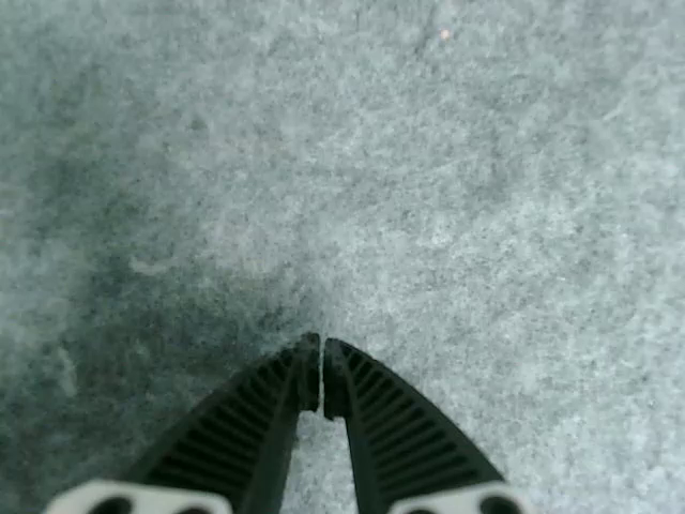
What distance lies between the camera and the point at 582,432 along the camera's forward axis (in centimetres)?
13.1

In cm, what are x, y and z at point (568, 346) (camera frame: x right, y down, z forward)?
(6.0, 2.5, 13.5)

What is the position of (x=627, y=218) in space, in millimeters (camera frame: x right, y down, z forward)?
(79, -11, 140)

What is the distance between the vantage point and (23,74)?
14.6 cm

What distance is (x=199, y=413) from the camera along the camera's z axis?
9.0 centimetres

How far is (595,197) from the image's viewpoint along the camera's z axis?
0.140 m

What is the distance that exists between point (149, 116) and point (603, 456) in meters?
0.160

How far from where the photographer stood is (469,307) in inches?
5.35

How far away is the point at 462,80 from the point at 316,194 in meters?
0.056

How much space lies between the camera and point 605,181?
141 millimetres

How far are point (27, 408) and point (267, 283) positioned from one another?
0.238 feet

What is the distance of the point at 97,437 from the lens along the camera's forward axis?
0.427ft

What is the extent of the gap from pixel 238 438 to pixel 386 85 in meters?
0.107

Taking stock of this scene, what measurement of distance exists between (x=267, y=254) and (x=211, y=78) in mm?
57

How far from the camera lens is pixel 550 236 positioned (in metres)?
0.139

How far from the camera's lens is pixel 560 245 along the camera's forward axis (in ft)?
0.455

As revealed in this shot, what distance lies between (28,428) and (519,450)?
133 millimetres

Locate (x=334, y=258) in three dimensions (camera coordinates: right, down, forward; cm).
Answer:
(-0.5, 0.0, 13.8)
